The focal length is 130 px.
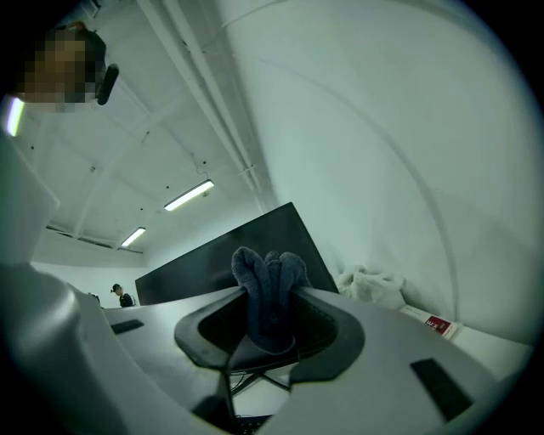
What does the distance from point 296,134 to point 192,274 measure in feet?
2.736

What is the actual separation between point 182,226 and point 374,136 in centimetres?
465.8

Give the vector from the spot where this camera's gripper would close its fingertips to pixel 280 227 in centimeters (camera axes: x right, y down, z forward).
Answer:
(2.6, -3.8, 18.9)

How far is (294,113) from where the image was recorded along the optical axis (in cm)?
54.6

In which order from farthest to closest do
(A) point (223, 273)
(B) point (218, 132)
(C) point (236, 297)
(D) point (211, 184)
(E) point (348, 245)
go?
(D) point (211, 184), (B) point (218, 132), (E) point (348, 245), (A) point (223, 273), (C) point (236, 297)

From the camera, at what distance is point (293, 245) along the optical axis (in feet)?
0.919

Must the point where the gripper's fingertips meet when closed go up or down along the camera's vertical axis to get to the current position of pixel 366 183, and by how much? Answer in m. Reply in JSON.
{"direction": "up", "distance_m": 0.173}

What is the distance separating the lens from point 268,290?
88 mm

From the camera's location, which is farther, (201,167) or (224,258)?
(201,167)

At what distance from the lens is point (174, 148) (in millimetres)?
1830

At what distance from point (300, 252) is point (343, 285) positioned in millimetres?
348

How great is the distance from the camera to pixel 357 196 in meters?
0.422

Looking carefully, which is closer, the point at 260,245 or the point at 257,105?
the point at 260,245

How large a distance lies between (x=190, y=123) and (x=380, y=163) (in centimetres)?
256.6

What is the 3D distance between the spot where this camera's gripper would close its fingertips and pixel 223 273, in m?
0.217

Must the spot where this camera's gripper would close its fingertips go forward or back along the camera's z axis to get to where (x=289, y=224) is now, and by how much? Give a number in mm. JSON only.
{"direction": "forward", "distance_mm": 188}

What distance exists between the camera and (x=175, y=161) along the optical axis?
207.4 centimetres

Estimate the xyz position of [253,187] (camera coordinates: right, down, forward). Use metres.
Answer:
(-0.454, -0.841, 3.142)

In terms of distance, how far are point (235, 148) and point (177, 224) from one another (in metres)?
3.245

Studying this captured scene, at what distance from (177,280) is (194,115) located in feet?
7.974

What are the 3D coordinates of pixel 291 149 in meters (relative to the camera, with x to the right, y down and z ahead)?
(0.145, -0.532, 0.885)

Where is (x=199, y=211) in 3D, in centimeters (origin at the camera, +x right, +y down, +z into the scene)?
(-224.3, -27.4, 366.4)

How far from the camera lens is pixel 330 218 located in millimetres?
791

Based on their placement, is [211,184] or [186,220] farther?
[186,220]

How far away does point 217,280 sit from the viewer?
27.7 centimetres

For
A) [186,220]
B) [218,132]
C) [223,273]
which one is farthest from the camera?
[186,220]

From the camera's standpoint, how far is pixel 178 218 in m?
3.480
